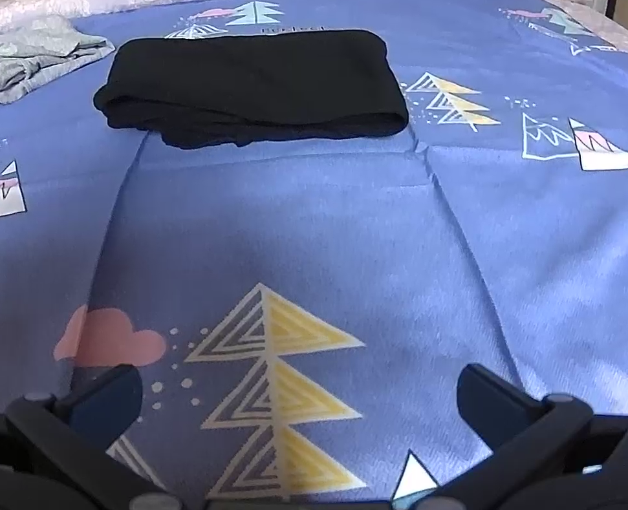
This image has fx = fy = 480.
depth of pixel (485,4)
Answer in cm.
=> 78.2 centimeters.
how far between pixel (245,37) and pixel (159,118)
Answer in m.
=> 0.145 meters.
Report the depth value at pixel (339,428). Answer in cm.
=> 21.1 centimeters.
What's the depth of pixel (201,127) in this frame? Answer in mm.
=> 399 millimeters.
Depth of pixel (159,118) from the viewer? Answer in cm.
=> 39.7 centimeters.
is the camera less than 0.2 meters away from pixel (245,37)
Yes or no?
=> No.
